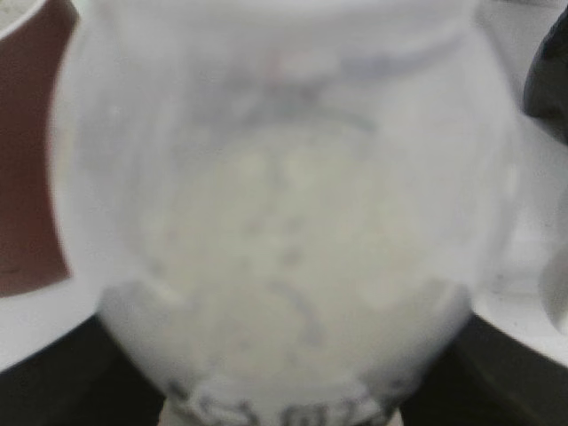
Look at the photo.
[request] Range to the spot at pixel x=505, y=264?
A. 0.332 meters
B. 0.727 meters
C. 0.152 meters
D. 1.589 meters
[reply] C
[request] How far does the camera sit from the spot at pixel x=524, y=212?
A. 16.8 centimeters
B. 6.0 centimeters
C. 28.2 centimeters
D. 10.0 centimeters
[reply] A
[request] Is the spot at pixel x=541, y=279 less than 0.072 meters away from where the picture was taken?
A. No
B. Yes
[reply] A
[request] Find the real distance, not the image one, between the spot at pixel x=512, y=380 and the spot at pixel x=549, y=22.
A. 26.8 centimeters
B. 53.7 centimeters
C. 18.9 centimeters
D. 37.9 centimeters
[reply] A
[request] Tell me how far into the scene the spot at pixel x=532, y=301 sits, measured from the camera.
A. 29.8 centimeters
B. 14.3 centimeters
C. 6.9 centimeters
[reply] B
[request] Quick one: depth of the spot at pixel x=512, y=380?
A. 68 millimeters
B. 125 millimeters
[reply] A
